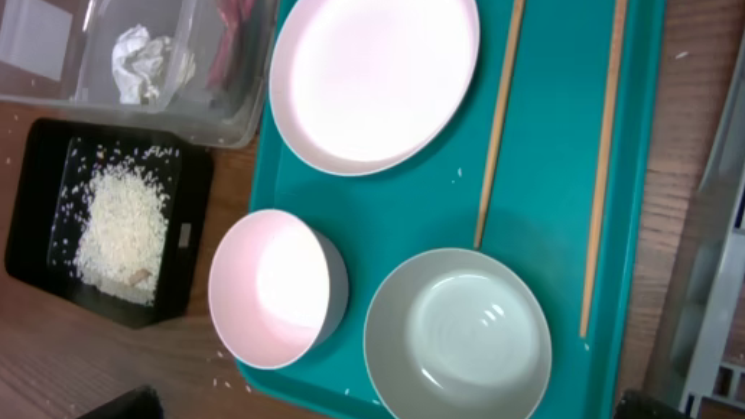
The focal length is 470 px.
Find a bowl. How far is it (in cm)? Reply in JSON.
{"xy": [455, 325], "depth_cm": 33.0}
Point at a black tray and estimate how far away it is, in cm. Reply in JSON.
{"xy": [61, 152], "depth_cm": 56.3}
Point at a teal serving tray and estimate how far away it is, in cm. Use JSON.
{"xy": [394, 214], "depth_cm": 36.4}
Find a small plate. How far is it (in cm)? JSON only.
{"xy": [378, 41], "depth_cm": 37.7}
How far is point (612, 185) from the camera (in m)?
0.294
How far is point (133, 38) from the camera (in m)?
0.465
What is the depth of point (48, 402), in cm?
55.5
